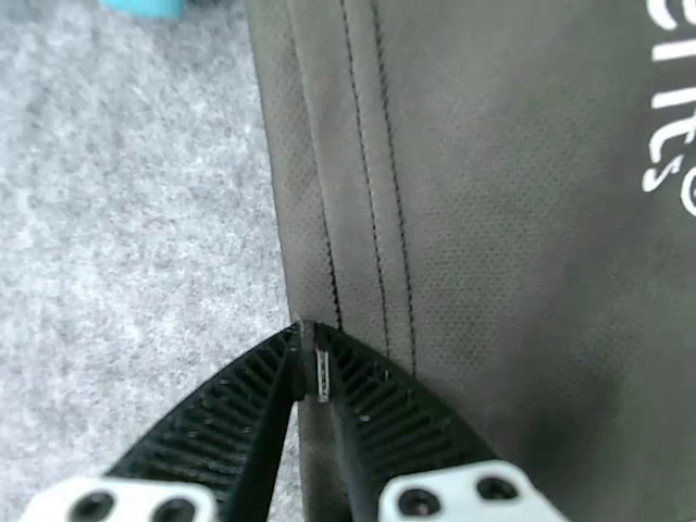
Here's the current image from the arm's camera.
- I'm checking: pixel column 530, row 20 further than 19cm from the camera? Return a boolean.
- false
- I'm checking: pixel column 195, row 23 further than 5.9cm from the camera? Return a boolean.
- true
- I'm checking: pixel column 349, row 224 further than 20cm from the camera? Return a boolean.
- false
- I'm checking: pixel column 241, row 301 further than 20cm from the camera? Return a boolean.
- false
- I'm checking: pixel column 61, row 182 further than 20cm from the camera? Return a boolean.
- false
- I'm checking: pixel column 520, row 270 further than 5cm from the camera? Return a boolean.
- true
